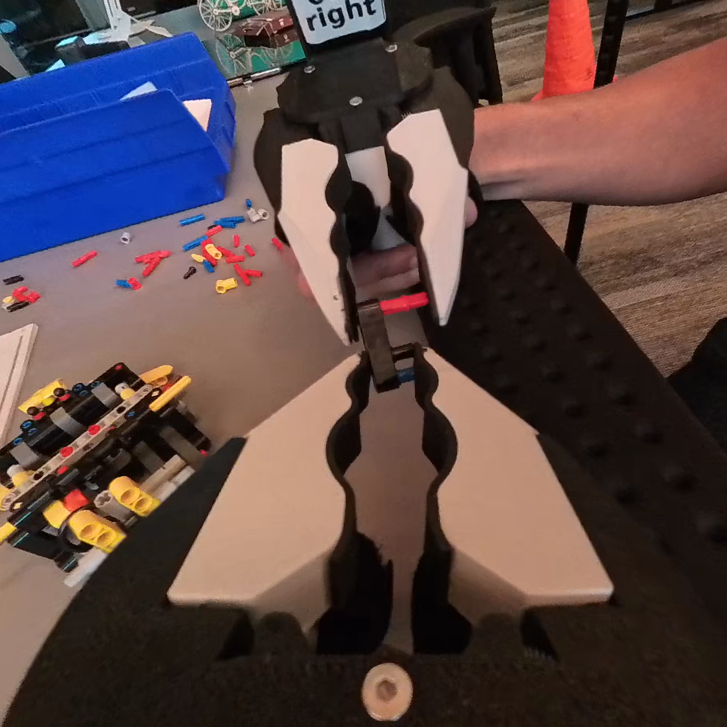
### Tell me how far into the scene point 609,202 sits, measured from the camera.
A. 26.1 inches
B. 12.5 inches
B. 12.5 inches

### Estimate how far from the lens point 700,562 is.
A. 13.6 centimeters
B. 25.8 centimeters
A. 13.6 centimeters

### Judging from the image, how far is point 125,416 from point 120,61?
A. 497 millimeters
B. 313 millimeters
A. 497 millimeters

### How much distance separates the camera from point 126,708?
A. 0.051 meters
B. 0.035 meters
A. 0.051 meters

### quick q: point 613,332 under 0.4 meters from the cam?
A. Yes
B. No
A. Yes

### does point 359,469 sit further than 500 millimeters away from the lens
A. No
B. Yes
A. No

